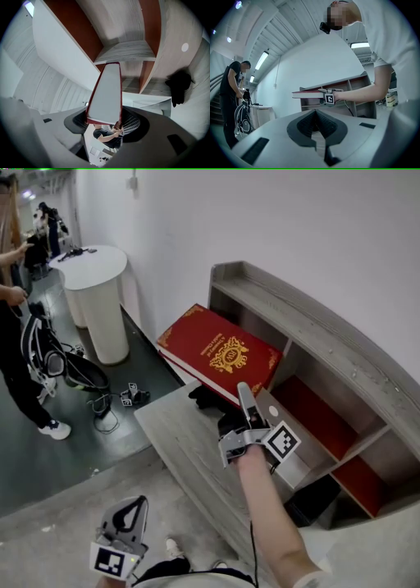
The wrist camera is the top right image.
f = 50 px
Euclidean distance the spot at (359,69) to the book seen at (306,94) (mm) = 791
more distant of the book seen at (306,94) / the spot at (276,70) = spot at (276,70)
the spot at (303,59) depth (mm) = 1011
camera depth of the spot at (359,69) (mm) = 559
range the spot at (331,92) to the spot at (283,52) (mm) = 2227
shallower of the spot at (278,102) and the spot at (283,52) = spot at (278,102)
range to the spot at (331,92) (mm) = 311
